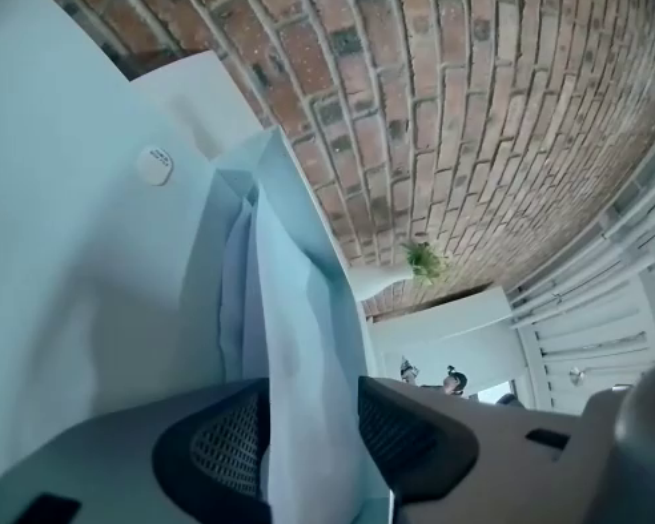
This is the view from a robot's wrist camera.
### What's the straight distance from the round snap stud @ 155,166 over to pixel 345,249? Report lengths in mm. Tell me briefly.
Roughly 649 millimetres.

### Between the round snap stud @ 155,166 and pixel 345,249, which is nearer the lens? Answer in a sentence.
It's the round snap stud @ 155,166.

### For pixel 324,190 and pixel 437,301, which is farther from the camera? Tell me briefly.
Farther: pixel 437,301

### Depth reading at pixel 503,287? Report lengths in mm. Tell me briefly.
About 1958 millimetres from the camera.

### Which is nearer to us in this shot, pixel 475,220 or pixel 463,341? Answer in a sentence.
Pixel 475,220 is nearer the lens.

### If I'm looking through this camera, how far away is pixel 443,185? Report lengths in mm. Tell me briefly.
Approximately 513 millimetres.

